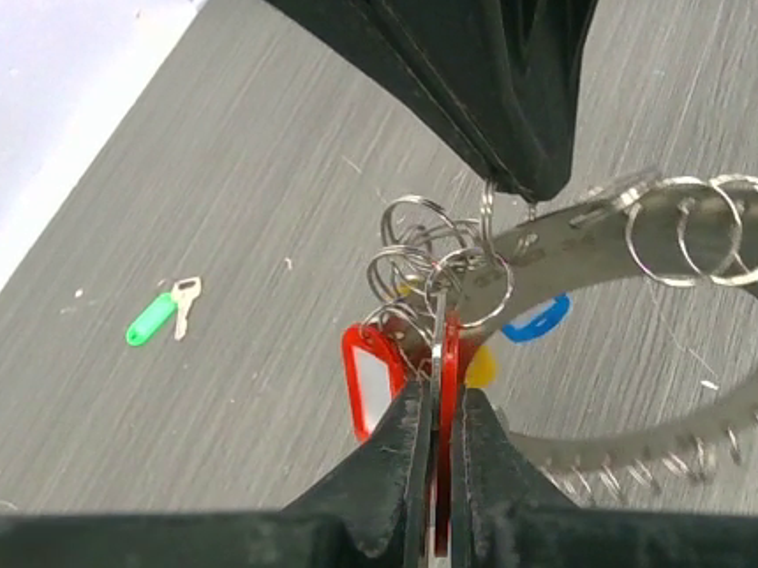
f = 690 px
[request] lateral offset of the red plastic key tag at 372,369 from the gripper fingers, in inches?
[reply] left: 0.6 in
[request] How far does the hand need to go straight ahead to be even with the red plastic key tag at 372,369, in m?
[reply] 0.020 m
